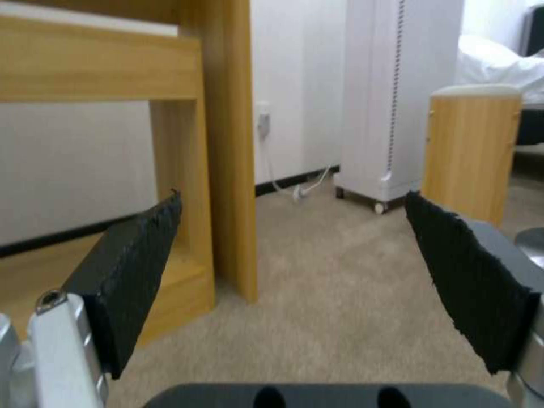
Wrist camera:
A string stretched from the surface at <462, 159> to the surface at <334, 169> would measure 42.6 in.
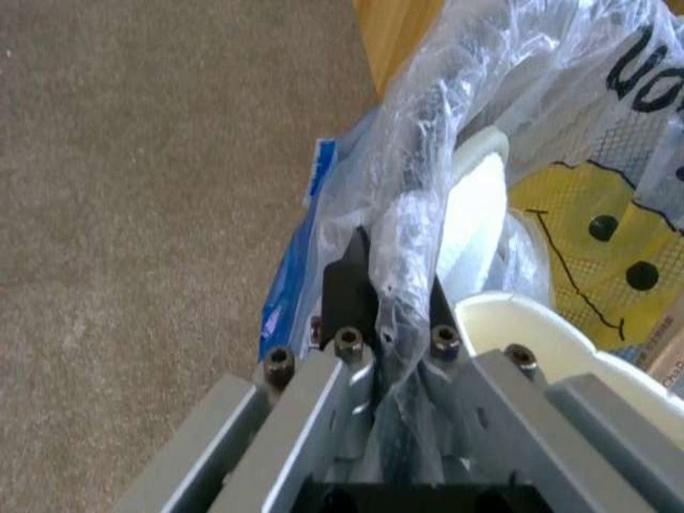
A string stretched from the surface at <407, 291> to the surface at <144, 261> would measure 15.0 in.
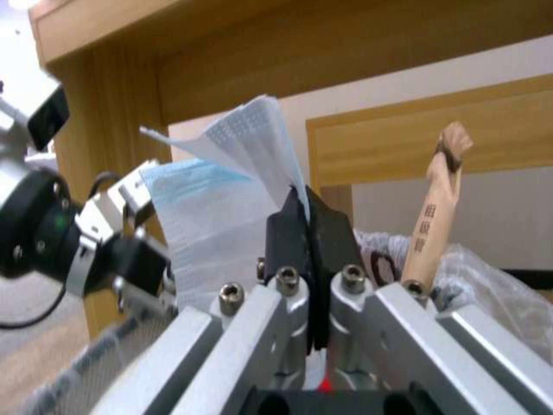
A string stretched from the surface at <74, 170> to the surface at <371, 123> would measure 30.8 in.
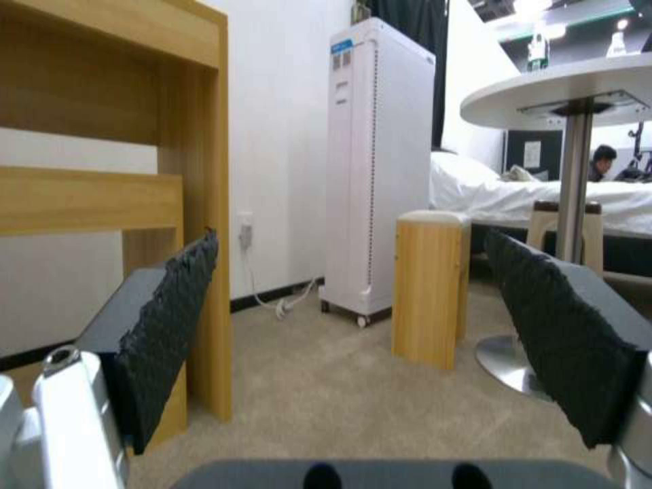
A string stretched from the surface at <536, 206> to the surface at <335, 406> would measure 56.1 in.
